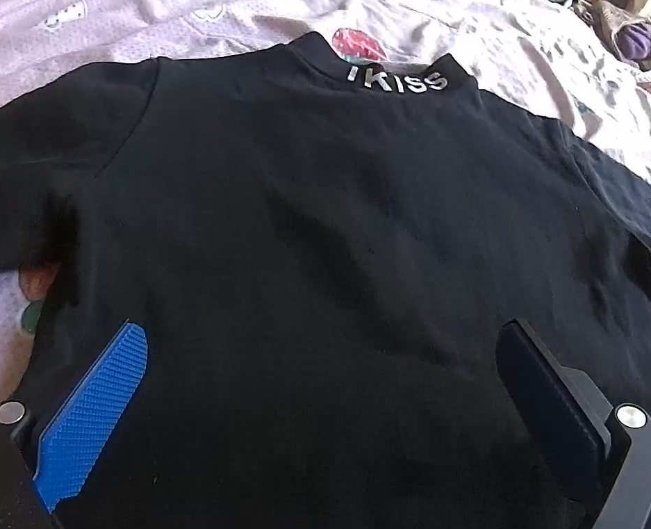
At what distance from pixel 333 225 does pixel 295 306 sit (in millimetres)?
52

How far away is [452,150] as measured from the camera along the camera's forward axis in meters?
0.29

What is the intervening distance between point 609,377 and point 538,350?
17.5cm

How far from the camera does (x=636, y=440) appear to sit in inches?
2.39

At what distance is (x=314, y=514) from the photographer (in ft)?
0.49

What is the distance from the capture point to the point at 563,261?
26.6 cm

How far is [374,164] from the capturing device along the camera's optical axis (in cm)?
26.3

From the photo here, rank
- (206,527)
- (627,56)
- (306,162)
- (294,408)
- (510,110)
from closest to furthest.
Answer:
(206,527) → (294,408) → (306,162) → (510,110) → (627,56)

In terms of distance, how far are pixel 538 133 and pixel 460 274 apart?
0.19 meters

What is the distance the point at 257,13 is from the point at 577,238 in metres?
0.34

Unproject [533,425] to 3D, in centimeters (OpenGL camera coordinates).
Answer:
(5.0, -4.0, -9.0)

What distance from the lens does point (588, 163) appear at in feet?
1.09

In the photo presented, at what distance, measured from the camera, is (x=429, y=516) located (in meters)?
0.16

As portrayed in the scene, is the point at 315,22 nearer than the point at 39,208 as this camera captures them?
No

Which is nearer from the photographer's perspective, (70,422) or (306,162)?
(70,422)

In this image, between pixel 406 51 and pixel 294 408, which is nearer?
pixel 294 408

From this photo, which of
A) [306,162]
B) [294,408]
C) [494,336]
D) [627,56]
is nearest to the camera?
[294,408]

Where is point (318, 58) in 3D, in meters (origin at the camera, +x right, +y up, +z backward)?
(-0.005, 0.157, -0.303)

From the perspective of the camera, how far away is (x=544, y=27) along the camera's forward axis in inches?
21.36

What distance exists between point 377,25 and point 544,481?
0.43m

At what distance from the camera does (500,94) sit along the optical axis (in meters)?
0.38

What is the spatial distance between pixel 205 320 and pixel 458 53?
38.4cm

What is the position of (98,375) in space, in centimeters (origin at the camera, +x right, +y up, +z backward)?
(-5.1, -2.7, -8.6)
